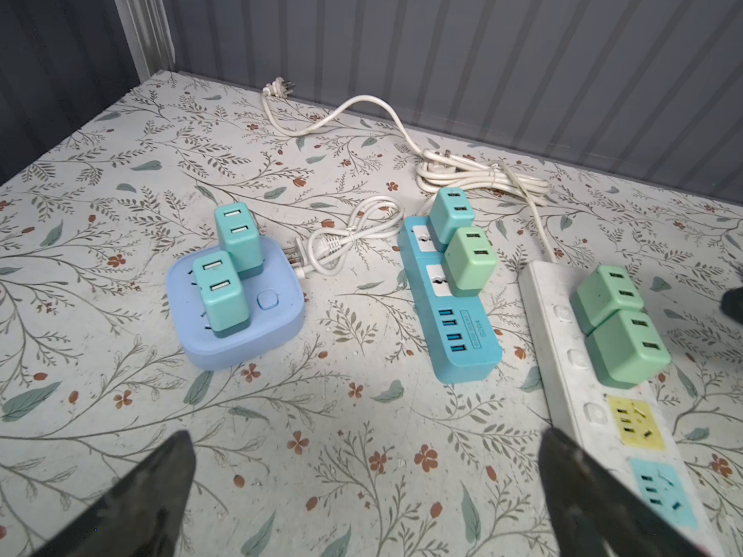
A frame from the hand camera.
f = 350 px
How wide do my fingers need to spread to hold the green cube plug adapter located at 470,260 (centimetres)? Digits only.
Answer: 4.6
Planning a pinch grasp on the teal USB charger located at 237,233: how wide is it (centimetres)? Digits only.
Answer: 2.8
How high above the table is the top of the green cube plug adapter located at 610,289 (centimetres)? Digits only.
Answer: 7.7
